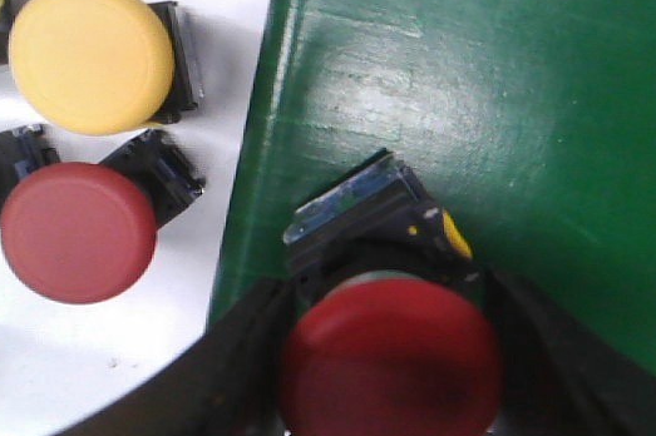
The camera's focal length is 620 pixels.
Give me the side offset to the red button at (78, 228), measured from the fingertips. -> 0.079 m to the left
Moving forward 0.029 m along where it's aimed, does the hand stay short of the yellow button at (92, 54)? Write 1 for yes and 0 for no. -> 1
Quick check: fingertips to the red button at (78, 228), along the approach axis, how far? -> about 0.050 m
What is the lateral distance, with direction, from the gripper tips to the yellow button at (92, 54)? -> 0.073 m to the left
in my own camera frame should I move up or down so I'm pointing straight at the yellow button at (92, 54) -> up
